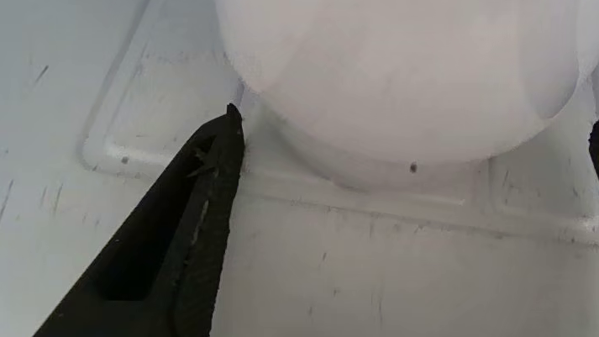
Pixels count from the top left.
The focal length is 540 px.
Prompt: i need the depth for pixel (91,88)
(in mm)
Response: Roughly 136 millimetres

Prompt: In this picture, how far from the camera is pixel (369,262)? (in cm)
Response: Roughly 11.8 centimetres

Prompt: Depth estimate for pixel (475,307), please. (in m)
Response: Roughly 0.114 metres

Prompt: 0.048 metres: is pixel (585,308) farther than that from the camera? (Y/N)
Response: Y

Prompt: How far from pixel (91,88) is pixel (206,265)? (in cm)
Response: Roughly 6.4 centimetres

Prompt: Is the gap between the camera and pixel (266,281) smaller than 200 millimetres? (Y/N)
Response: Y

